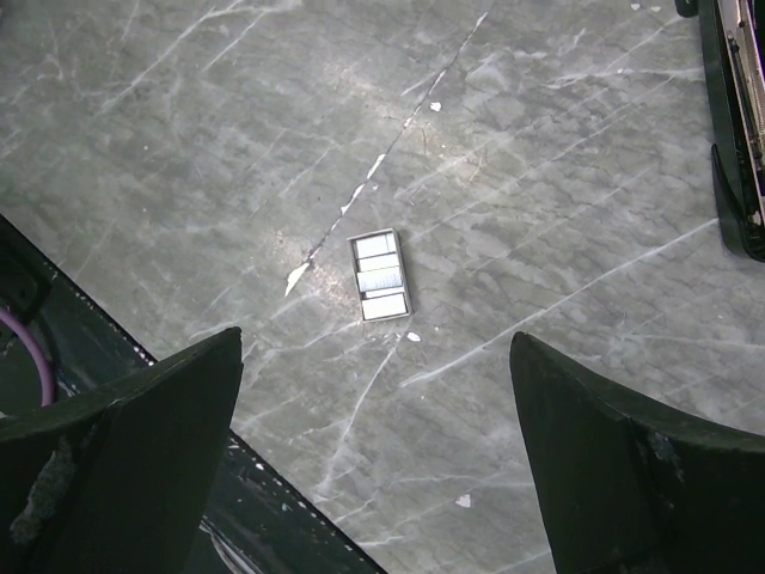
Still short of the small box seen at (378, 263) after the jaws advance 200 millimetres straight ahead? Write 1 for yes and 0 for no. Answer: 0
